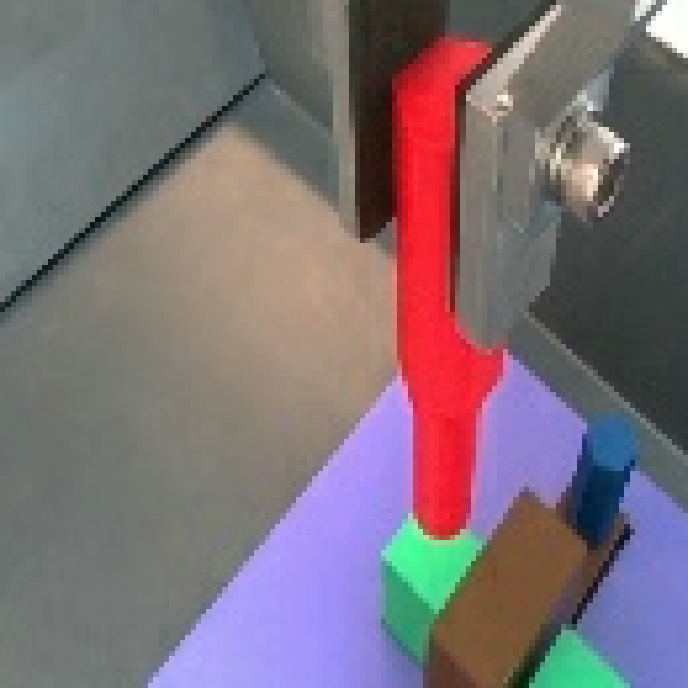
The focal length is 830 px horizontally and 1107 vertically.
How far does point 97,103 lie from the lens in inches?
22.33

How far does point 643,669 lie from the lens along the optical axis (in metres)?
0.359

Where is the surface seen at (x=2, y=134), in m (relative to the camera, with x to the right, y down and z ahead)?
(-0.214, -0.098, 0.539)

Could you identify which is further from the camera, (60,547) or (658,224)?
(60,547)

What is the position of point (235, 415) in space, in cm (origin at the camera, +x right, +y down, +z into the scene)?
(-6.3, 3.2, 49.4)

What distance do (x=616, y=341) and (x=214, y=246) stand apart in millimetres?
261

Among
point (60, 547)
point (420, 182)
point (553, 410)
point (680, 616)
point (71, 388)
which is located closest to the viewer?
point (420, 182)

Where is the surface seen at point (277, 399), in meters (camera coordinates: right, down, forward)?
(-0.039, 0.025, 0.497)

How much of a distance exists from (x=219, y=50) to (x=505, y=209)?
1.704 feet

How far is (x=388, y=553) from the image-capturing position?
0.333m

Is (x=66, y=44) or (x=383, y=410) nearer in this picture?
(x=383, y=410)

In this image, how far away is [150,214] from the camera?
0.569 m

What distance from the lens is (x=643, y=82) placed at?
1.335 feet

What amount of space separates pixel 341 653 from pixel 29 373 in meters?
0.256

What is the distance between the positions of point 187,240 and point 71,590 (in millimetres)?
190

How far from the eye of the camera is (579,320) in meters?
0.498

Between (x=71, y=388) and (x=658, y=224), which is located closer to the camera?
(x=658, y=224)

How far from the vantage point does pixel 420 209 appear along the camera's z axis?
141 mm

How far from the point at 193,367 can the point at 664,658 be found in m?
0.297

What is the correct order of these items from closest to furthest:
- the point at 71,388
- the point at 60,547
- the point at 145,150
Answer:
the point at 60,547 → the point at 71,388 → the point at 145,150

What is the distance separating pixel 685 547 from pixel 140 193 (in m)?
0.391

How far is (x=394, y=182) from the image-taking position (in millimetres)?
149

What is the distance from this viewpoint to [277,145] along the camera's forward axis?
23.36 inches
